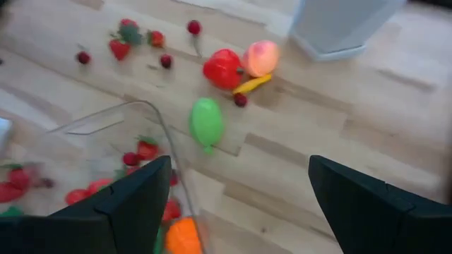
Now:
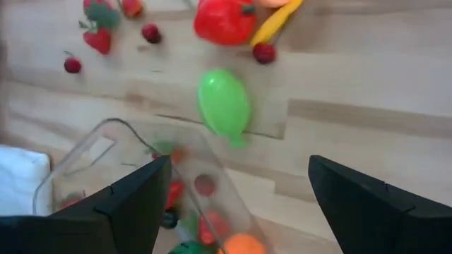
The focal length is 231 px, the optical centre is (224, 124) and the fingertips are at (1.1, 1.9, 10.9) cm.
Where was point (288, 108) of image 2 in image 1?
[245, 138]
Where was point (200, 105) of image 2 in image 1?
[194, 116]
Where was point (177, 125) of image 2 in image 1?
[164, 128]
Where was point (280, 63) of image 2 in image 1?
[248, 109]
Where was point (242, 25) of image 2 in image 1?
[234, 79]
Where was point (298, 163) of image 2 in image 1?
[245, 175]
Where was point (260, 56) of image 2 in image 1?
[239, 100]
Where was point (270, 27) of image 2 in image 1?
[248, 86]
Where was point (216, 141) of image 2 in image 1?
[190, 147]
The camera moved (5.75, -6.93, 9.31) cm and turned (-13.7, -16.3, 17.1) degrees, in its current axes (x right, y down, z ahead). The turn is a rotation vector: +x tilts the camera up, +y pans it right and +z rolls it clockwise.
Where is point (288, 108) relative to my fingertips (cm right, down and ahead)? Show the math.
In image 1: (245, 138)
Lens distortion: small
With the camera's turn undone = (245, 138) rotated by (13.7, 16.3, -17.1) degrees = (310, 64)
Disparity in y = 64 - 108 = -44 px
Pixels from centre = 64 - 124 = -60 px
Depth = (focal length * move down - pixels from centre * move ahead) / disparity = (231 * (-6.93) - (-60) * 9.31) / (-44) = (-1600.83 - (-558.6)) / (-44) = -1042.23 / (-44) = 23.7 cm
Right of the camera = (x - centre x) * depth / focal length = (288 - 224) * 23.7 / 231 = 6.6 cm
Down from the camera = (y - centre y) * depth / focal length = (108 - 124) * 23.7 / 231 = -1.6 cm
Offset = (right, down, depth) - fingertips = (6.6, -1.6, 23.7) - (1.1, 1.9, 10.9) = (5.5, -3.5, 12.8) cm
Between the fingers? no
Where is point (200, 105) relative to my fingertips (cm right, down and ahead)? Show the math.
In image 1: (194, 116)
Lens distortion: small
With the camera's turn undone = (194, 116) rotated by (13.7, 16.3, -17.1) degrees = (250, 59)
Disparity in x = 250 - 200 = 50 px
Pixels from centre = 250 - 224 = 26 px
Depth = (focal length * move right - pixels from centre * move ahead) / disparity = (231 * 5.75 - 26 * 9.31) / 50 = (1328.25 - 242.06) / 50 = 1086.19 / 50 = 21.7 cm
Right of the camera = (x - centre x) * depth / focal length = (200 - 224) * 21.7 / 231 = -2.3 cm
Down from the camera = (y - centre y) * depth / focal length = (105 - 124) * 21.7 / 231 = -1.8 cm
Offset = (right, down, depth) - fingertips = (-2.3, -1.8, 21.7) - (1.1, 1.9, 10.9) = (-3.4, -3.7, 10.8) cm
Between the fingers? no
